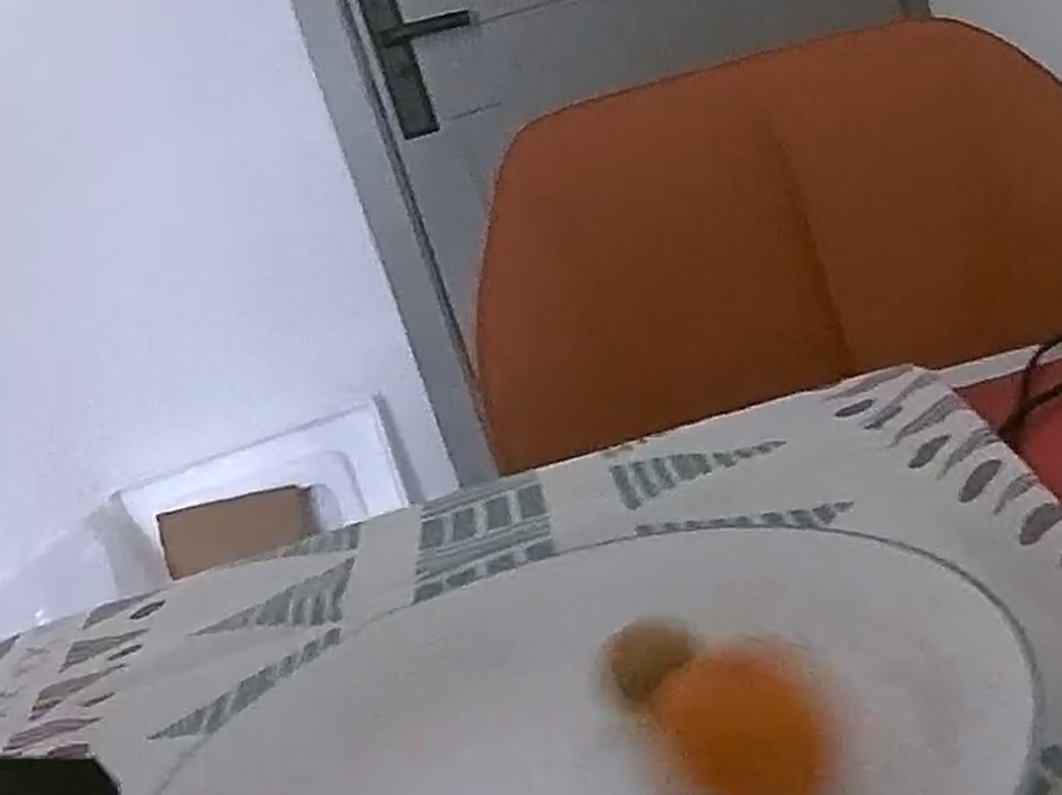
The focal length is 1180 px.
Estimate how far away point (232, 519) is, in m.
1.768
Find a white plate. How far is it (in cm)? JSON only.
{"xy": [463, 707], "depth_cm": 31.6}
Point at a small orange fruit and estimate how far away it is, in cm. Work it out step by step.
Location: (742, 715)
Opposite edges: (687, 778), (824, 696)
Span in pixels = √((824 − 687)² + (778 − 696)²) = 160 px
Real span ≈ 3.5 cm
Depth = focal length × real span ÷ span in pixels = 1180 × 3.5 ÷ 160 = 25.8 cm
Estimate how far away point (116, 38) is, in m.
1.537
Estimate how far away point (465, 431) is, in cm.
177.2
